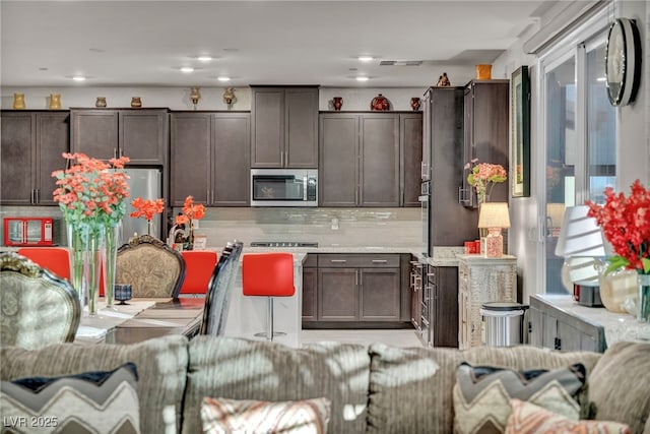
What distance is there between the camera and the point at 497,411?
7.28 ft

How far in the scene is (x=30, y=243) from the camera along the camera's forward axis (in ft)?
28.0

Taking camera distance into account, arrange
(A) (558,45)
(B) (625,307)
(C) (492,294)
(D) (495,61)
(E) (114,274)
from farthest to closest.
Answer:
1. (D) (495,61)
2. (C) (492,294)
3. (A) (558,45)
4. (E) (114,274)
5. (B) (625,307)

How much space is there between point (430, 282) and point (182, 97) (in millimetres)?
3927

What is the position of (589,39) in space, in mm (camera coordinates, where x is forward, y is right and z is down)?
(4688, 1715, -1152)

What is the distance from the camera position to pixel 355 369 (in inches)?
94.6

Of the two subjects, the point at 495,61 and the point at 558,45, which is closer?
the point at 558,45

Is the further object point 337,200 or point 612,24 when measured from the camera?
point 337,200

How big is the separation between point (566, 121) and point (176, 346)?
12.1ft

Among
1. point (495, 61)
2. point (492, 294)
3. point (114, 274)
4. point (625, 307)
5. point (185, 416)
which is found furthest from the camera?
point (495, 61)

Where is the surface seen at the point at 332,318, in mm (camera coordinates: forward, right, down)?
(8359, 88, 1174)

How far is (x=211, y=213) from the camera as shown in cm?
893

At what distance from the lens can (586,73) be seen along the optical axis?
4.77 metres

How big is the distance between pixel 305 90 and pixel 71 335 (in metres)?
5.87

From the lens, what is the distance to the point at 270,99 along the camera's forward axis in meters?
8.45

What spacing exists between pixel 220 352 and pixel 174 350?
155mm

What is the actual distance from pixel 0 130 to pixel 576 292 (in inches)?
282

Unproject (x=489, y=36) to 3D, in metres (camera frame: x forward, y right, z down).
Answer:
(6.10, 1.38, -1.53)

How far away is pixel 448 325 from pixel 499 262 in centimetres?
98

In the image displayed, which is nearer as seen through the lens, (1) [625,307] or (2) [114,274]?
(1) [625,307]

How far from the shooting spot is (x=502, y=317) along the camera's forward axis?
5.28 m

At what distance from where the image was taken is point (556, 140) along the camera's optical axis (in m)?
5.39

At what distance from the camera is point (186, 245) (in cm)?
768
